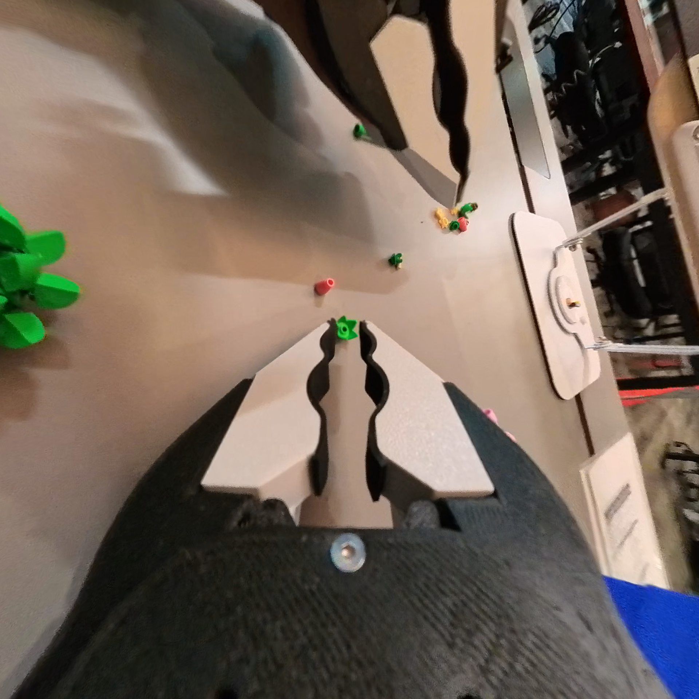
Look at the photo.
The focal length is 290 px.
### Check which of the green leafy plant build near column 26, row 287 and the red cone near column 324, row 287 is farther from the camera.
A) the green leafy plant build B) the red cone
B

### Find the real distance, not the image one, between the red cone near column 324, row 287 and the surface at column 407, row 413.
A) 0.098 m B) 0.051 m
A

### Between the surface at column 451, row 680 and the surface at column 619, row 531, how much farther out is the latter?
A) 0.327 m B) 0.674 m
A

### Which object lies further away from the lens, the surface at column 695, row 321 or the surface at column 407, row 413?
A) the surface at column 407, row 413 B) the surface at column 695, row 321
B

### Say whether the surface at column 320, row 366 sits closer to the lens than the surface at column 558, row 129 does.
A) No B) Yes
B

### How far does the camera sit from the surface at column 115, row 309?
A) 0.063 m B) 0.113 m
B

